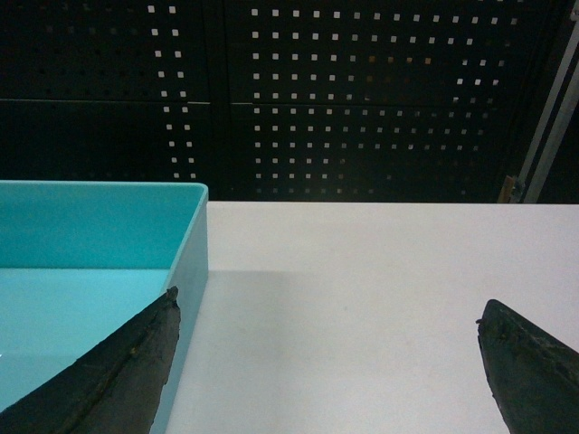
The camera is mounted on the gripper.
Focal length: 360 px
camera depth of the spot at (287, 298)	37.2 cm
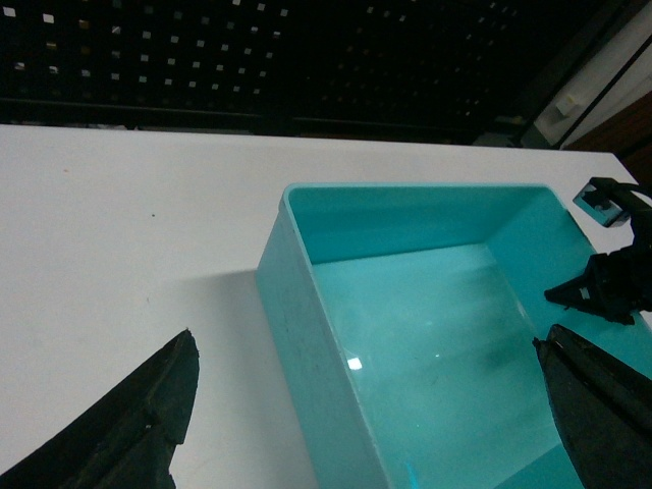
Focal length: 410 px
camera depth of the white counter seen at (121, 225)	32.6 cm
